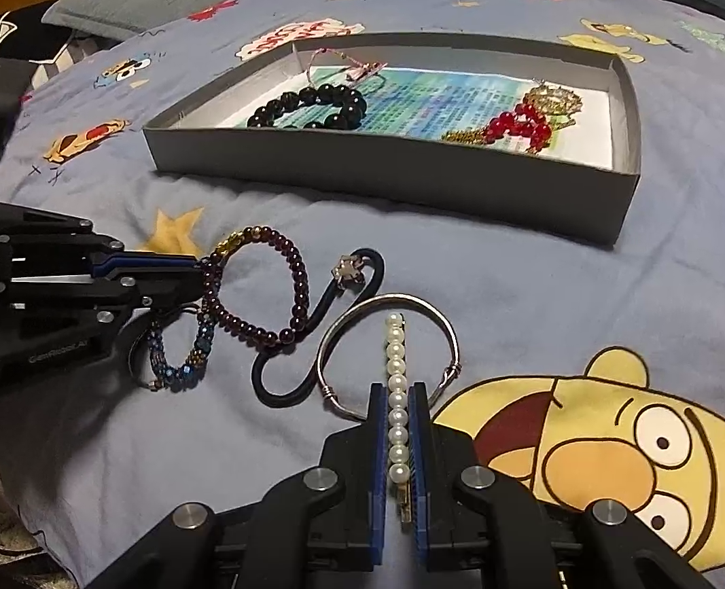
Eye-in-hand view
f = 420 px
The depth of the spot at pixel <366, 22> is 46.7cm.
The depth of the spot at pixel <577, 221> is 15.1cm.
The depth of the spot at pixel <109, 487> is 13.6cm.
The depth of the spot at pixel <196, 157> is 23.3cm.
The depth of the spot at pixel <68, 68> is 68.3cm.
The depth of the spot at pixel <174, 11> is 67.7cm.
